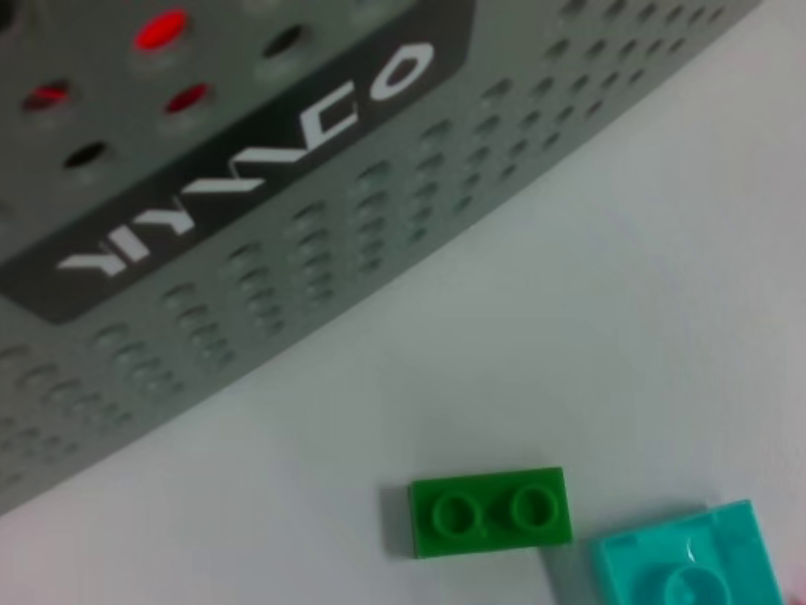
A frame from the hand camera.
Sweeping a sheet leftward across the whole view, which ends up covered last: the green block @ [490, 512] or the teal block @ [690, 588]?
Answer: the green block
Which side should I shove the teal block @ [690, 588] from, right or left, so it slides out of the frame across the more distant side edge?
Answer: right
